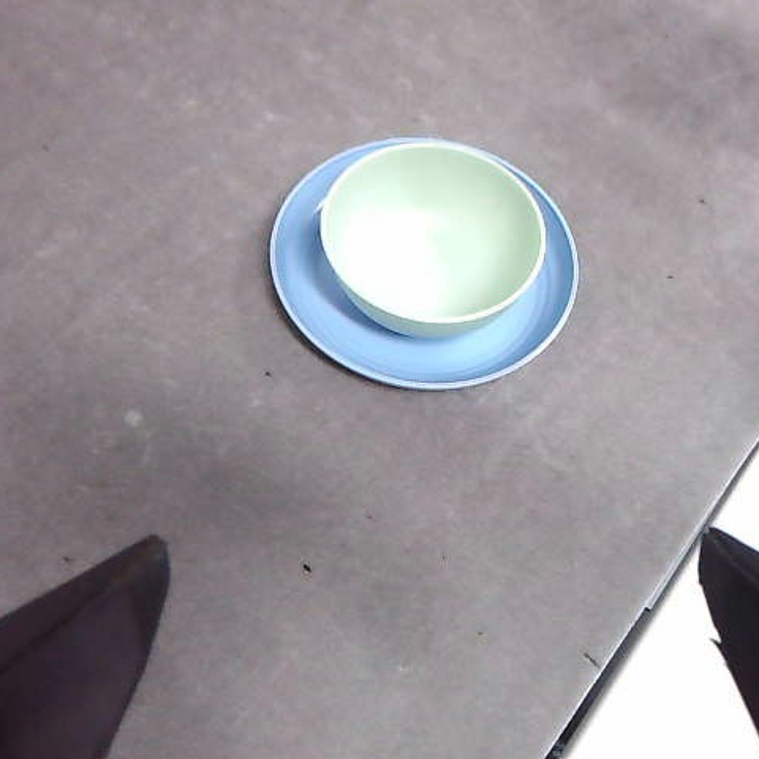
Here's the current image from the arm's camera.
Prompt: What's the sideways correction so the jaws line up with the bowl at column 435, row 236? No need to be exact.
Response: The TCP must translate sideways to align with the bowl at column 435, row 236, by 2 mm to the left.

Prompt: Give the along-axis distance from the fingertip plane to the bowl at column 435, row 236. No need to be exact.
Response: Ignoring sideways offset, the bowl at column 435, row 236 is ahead of the fingertips along the approach axis by 393 mm.

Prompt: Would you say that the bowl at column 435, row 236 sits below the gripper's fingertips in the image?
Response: No.

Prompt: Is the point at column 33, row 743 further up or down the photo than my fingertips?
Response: In the photo, the point at column 33, row 743 appears further down.

